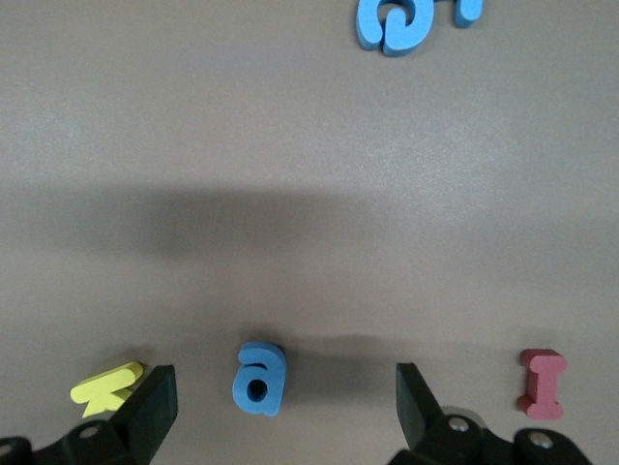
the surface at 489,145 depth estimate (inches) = 6.6
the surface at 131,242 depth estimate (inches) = 6.9
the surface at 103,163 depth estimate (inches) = 6.7
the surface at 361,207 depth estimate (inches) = 6.8
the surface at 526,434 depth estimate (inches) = 3.9
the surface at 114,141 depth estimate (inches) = 6.7
